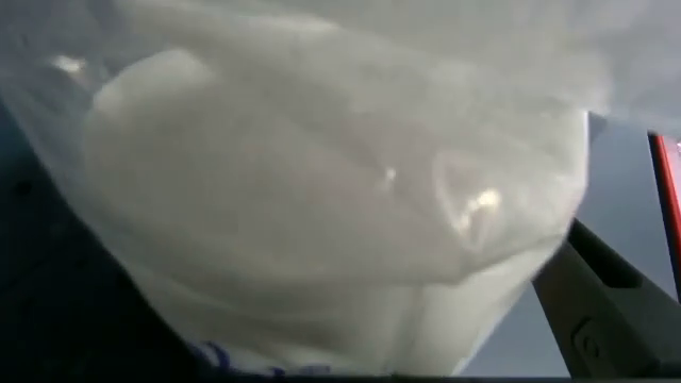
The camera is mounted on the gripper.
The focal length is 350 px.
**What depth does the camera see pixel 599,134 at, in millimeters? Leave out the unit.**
333

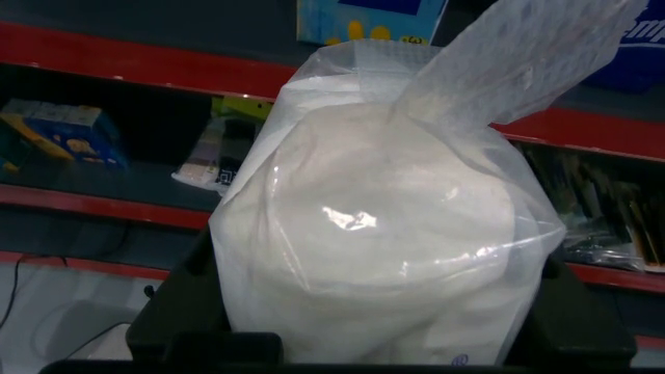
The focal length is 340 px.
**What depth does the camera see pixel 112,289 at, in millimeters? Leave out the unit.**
1031

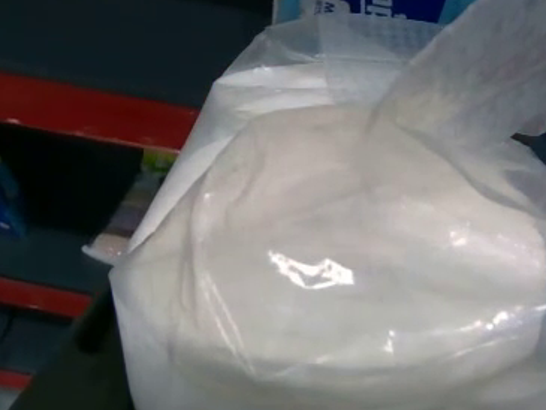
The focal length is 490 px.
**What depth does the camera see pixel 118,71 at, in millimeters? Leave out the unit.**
392

